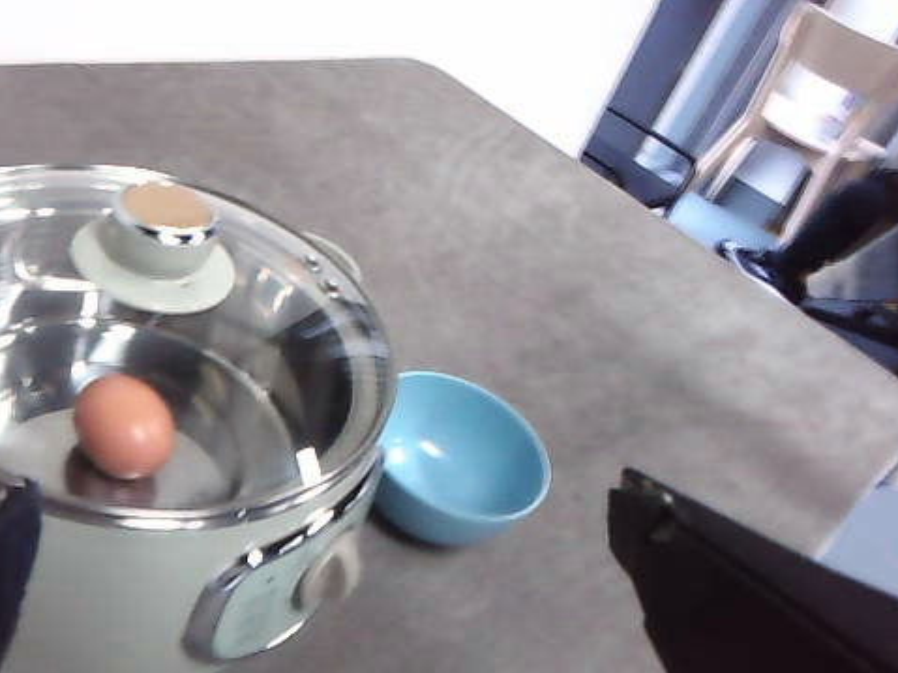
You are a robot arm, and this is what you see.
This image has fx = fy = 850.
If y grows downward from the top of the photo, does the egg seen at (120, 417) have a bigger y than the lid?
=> yes
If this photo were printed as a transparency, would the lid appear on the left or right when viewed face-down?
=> right
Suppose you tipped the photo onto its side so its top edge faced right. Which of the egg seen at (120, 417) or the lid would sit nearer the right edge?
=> the lid
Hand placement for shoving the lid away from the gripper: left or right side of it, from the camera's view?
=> right
